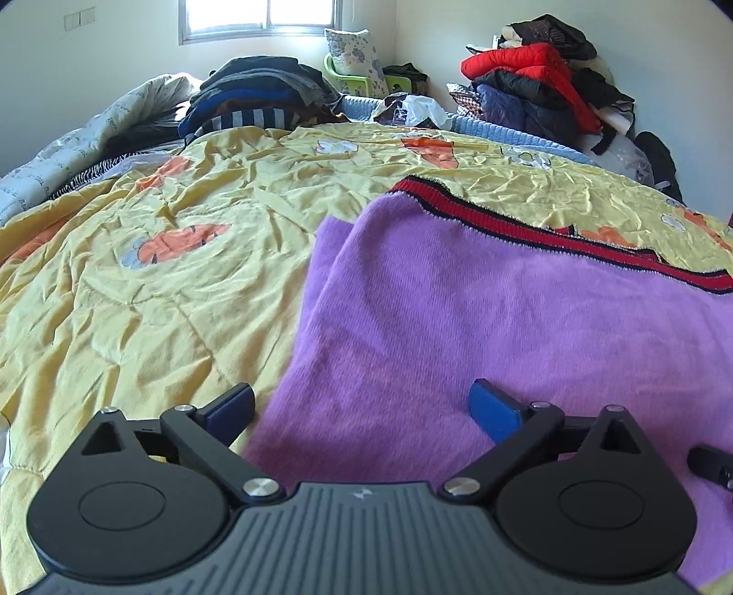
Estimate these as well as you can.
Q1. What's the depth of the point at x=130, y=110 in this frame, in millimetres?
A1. around 645 millimetres

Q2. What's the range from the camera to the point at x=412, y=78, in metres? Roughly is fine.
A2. around 2.03 metres

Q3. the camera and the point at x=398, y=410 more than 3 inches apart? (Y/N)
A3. Y

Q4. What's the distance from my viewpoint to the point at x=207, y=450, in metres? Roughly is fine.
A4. around 0.07 metres

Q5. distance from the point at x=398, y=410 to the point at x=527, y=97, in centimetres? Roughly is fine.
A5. around 149 centimetres

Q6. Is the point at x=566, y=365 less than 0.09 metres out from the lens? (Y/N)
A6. N

